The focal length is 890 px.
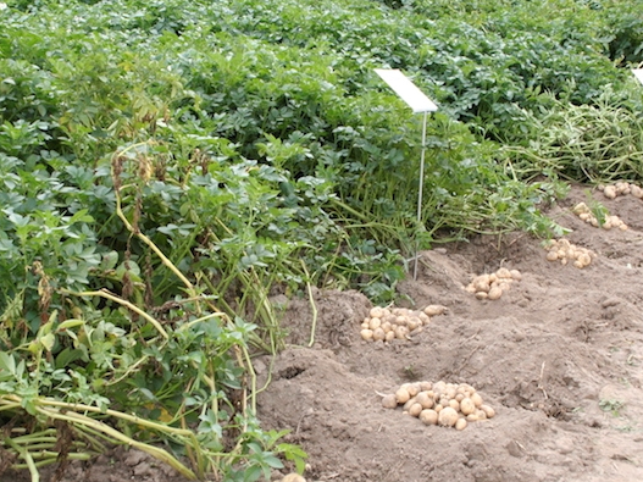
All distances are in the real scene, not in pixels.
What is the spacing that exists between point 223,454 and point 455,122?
2859 mm

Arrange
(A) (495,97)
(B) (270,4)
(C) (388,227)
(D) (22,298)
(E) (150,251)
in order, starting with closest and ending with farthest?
(D) (22,298)
(E) (150,251)
(C) (388,227)
(A) (495,97)
(B) (270,4)

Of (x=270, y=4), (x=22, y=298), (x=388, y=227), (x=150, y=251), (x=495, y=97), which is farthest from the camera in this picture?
(x=270, y=4)

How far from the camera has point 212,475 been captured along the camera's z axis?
2865 millimetres

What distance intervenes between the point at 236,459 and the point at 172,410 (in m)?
0.34

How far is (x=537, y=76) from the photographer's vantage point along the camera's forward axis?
7.12 metres

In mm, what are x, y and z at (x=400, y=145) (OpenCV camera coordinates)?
(430, -517, 4874)

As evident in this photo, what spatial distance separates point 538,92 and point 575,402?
3.69 m

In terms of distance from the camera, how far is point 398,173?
493 centimetres

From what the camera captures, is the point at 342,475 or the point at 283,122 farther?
the point at 283,122

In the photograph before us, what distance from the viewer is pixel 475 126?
608 centimetres

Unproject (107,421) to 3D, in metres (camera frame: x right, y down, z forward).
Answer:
(-0.72, 0.61, 2.98)

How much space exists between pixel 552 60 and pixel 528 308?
3444 millimetres

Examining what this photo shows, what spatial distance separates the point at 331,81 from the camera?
5300mm

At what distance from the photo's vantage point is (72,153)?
4.19 metres

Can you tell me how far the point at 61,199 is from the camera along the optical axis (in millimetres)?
3626

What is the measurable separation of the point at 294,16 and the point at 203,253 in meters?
4.20

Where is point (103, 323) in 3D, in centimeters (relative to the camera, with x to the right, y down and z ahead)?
(-73, 28, 294)

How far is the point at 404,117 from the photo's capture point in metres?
4.89

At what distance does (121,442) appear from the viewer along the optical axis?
2832 mm

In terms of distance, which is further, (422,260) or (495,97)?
(495,97)

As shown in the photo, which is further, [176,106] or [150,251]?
[176,106]

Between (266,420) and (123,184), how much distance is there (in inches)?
42.5
